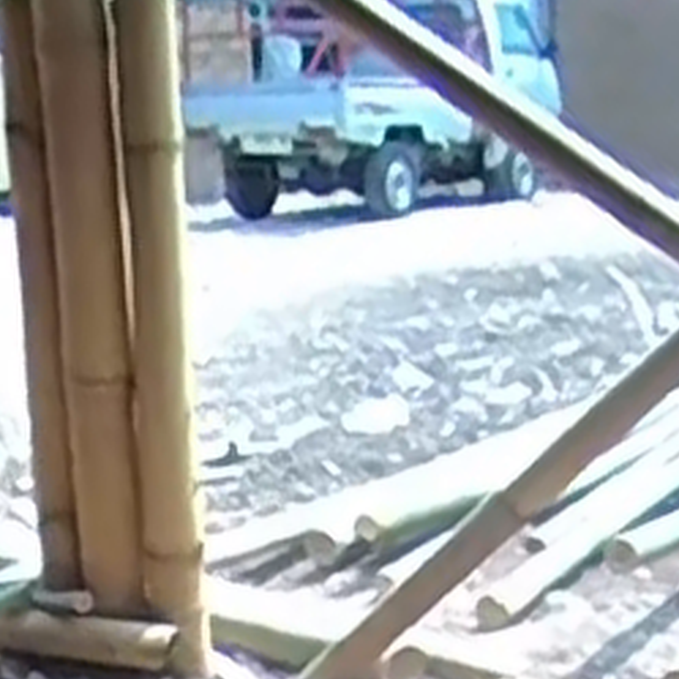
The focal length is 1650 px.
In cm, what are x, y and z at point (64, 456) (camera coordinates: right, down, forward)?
(-36.5, 15.6, 218.7)

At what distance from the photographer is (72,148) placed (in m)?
2.118

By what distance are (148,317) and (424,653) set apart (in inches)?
22.89

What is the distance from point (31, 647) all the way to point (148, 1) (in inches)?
33.42

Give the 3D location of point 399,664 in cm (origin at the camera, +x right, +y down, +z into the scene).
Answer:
(8.0, 43.2, 217.1)

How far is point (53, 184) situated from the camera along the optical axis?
214.1 centimetres

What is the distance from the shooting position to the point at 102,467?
7.084 feet

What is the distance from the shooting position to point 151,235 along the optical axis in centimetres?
212.5

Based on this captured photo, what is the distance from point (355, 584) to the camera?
275.7 centimetres

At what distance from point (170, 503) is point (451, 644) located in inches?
17.83

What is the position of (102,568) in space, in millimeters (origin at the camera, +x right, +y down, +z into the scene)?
(-315, 304, 2177)

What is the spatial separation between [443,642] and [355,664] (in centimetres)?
22.2

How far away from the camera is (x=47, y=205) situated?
214.8 cm

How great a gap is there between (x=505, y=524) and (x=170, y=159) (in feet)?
1.986

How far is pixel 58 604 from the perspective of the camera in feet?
7.147

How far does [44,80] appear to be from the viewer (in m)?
2.110

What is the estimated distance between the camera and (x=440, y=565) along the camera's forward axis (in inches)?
78.25
